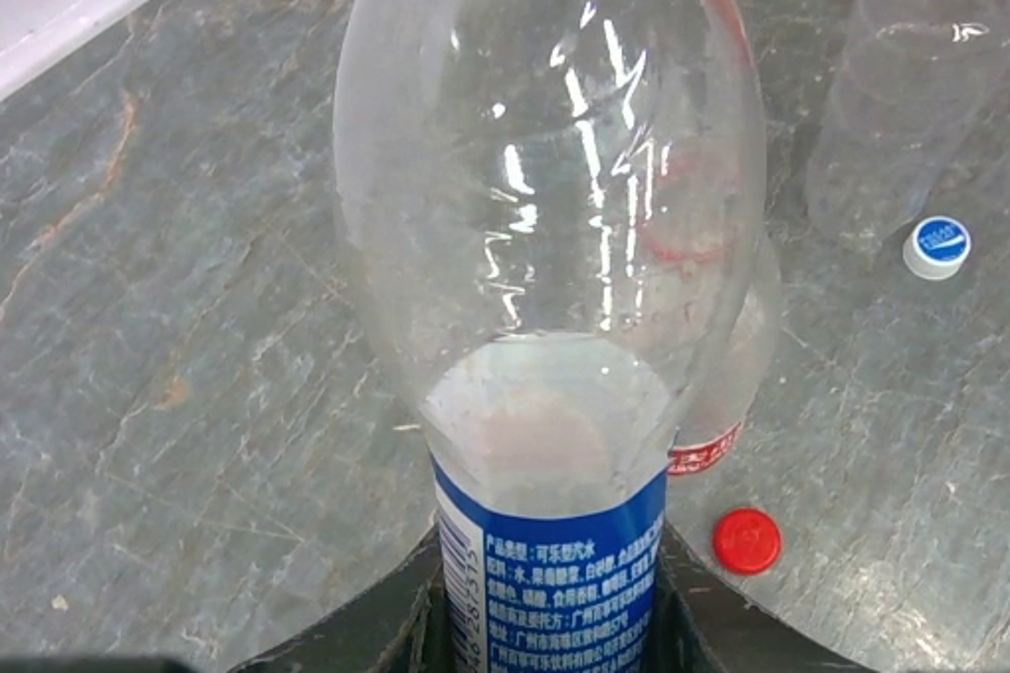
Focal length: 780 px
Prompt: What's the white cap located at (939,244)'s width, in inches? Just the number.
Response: 1.3

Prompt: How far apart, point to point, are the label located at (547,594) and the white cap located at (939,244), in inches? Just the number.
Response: 15.2

